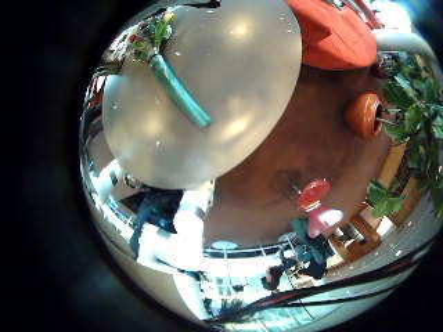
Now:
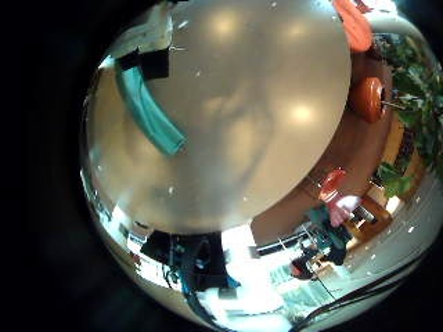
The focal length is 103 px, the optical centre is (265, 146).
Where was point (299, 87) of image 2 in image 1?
[238, 90]
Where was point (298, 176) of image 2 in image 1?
[240, 154]
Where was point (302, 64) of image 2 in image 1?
[242, 76]
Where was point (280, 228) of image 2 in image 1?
[262, 234]
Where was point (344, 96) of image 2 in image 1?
[285, 97]
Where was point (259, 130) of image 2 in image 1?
[210, 114]
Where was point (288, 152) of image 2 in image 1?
[230, 132]
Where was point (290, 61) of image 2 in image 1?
[232, 75]
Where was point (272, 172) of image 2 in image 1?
[218, 144]
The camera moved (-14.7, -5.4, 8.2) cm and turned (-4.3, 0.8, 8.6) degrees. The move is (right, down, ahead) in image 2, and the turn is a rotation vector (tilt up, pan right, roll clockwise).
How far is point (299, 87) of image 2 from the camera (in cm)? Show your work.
Match in image 1: (238, 90)
Lens distortion: too large to triangulate
Depth by eye ≈ 14.4 cm
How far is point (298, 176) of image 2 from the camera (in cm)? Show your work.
Match in image 1: (240, 154)
Lens distortion: small
With the camera's turn undone = (240, 154) rotated by (4.3, -0.8, -8.6) degrees = (239, 150)
Parallax in x = 239 − 298 = -59 px
Pixels from centre = 239 − 265 = -26 px
Depth = (focal length × move right − pixels from centre × move ahead) ÷ parallax = (103 × (-14.7) − (-26) × 8.2) ÷ (-59) = (-1514.1 − (-213.2)) ÷ (-59) = -1300.9 ÷ (-59) = 22.0 cm
